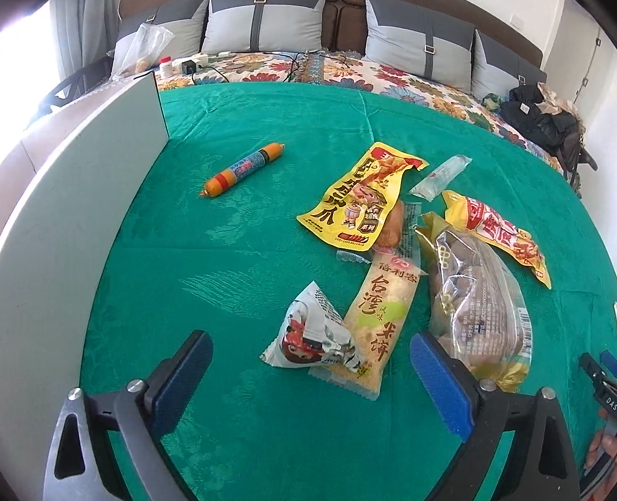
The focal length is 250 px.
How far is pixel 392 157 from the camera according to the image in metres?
0.230

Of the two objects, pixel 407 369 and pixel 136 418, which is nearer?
pixel 136 418

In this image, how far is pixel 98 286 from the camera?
148 mm

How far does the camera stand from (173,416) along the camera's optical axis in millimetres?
65

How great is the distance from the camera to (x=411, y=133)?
1.013ft

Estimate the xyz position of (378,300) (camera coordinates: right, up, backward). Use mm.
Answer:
(44, -31, -150)

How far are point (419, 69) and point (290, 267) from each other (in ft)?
3.757

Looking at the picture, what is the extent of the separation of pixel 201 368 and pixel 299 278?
9.2 centimetres

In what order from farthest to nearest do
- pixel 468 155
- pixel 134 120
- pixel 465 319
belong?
pixel 468 155, pixel 134 120, pixel 465 319

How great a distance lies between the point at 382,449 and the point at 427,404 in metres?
0.041

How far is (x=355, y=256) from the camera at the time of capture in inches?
7.01

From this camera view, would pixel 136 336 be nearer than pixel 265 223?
Yes

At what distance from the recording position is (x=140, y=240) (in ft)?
0.576

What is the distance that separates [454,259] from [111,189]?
26.4 cm

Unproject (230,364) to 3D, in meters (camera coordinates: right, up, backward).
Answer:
(-0.047, -0.068, -0.133)

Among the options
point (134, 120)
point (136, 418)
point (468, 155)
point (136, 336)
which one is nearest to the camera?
point (136, 418)

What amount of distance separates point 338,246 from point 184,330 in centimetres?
12.0

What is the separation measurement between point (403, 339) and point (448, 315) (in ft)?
0.134

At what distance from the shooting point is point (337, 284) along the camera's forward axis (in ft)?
0.557

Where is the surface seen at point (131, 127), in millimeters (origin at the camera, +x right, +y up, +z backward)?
(-164, 117, -168)

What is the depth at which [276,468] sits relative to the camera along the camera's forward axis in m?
0.100

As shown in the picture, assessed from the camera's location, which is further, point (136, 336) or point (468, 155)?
point (468, 155)

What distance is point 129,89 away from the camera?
148mm
